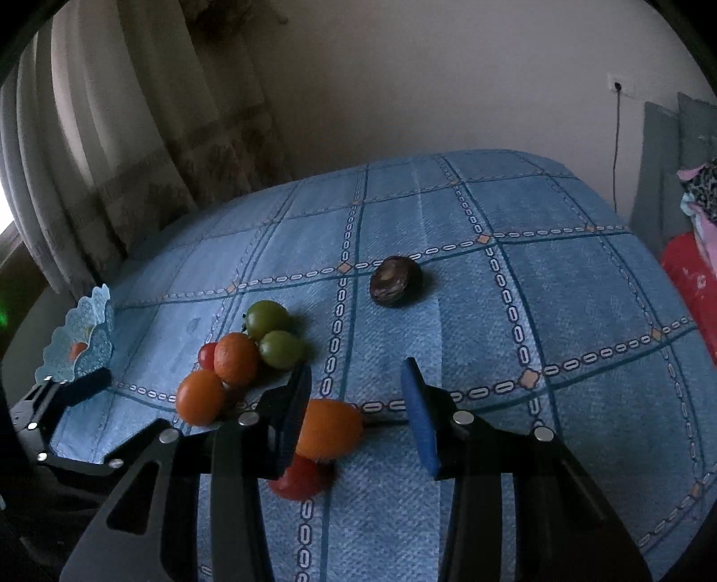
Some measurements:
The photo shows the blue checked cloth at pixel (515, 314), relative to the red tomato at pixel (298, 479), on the right.
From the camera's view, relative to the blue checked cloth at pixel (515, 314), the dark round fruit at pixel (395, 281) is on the left.
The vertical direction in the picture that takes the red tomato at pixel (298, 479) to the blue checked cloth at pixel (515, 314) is up.
